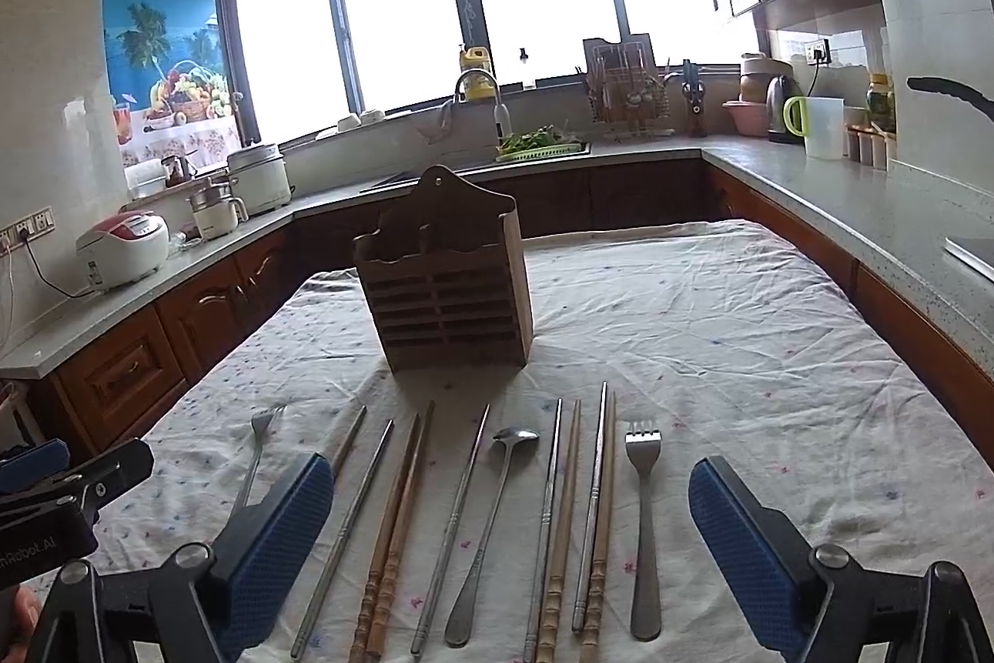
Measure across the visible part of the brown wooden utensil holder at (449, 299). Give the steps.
Actual span ≈ 19.5 cm
Edges: (427, 168), (453, 365)
Apparent span = √((453 - 427)² + (365 - 168)²) = 199 px
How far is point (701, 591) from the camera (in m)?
0.199
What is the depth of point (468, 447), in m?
0.346
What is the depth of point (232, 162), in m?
1.730
